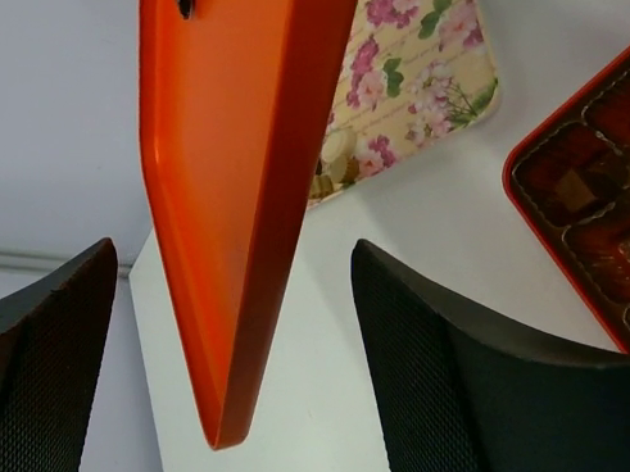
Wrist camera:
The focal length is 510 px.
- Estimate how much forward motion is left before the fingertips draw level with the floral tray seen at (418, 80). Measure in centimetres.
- It's 23.7 cm.
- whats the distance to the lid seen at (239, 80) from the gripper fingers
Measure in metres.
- The gap is 0.052 m.
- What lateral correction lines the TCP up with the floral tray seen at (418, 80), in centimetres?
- Looks like 14.2 cm to the right.
